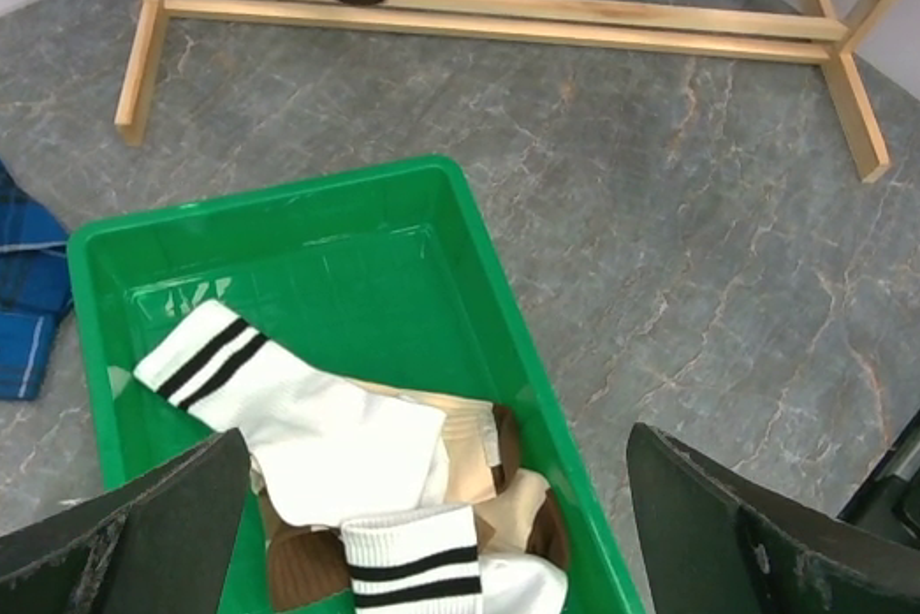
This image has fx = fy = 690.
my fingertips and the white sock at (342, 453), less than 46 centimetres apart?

yes

